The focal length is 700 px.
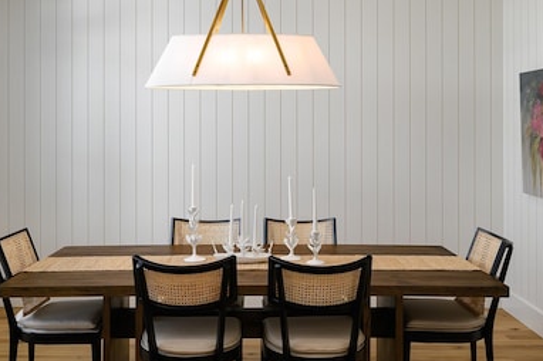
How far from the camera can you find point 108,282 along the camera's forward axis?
314 centimetres

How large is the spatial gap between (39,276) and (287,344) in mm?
1224

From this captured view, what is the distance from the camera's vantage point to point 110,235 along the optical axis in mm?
5366

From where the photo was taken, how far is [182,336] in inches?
119

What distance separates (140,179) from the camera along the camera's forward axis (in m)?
5.34

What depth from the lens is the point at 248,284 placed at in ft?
10.2

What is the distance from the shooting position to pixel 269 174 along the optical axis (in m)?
5.38

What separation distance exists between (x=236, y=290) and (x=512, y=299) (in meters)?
3.01

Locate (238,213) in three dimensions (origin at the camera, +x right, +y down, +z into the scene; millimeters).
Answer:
(-259, 258, 5387)

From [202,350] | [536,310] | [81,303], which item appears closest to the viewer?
[202,350]

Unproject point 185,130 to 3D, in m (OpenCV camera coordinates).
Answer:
(-0.66, -0.39, 5.34)

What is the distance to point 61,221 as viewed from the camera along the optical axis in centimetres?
536

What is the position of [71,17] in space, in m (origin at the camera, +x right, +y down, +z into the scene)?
(-1.53, -1.25, 5.29)

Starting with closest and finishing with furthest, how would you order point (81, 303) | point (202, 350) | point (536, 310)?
point (202, 350)
point (81, 303)
point (536, 310)

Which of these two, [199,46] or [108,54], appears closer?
[199,46]

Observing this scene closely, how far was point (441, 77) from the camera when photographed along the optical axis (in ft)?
17.6

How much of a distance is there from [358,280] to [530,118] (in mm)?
2367

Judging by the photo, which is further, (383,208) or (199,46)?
(383,208)

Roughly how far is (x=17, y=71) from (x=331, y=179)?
2.55 metres

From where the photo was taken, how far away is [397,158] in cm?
538

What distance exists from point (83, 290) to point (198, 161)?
2417 mm

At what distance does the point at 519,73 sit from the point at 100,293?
3464mm

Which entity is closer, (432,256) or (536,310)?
(432,256)
